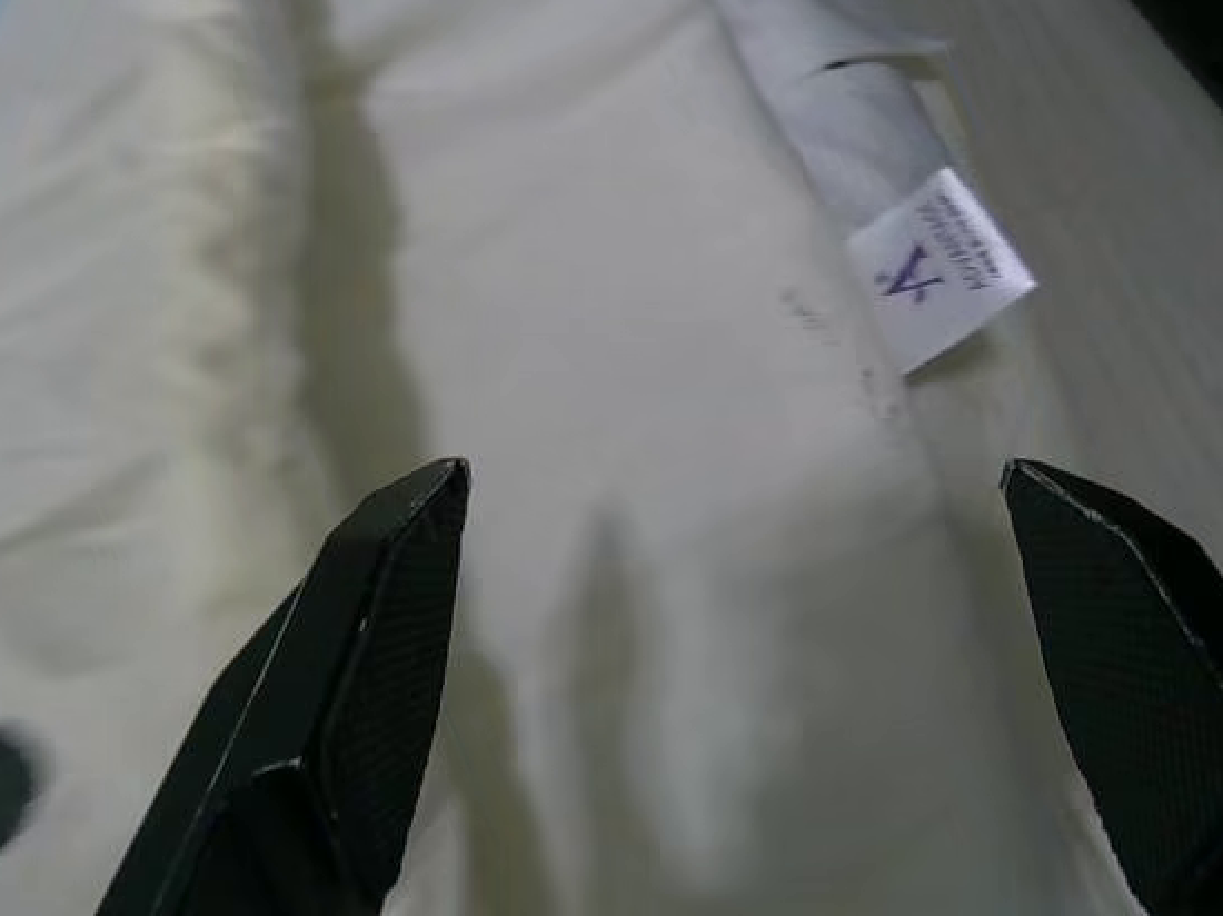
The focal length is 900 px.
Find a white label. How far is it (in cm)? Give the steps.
Position in the image: (935, 261)
Edge pixels: (876, 309), (993, 225)
Size in pixels = √((993 - 876)² + (309 - 225)²) = 144 px
Real size ≈ 3.5 cm
Distance = focal length · real size / size in pixels = 900 · 3.5 / 144 = 21.9 cm
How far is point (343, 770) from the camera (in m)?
0.07
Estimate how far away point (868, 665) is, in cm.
17.6
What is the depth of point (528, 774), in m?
0.17
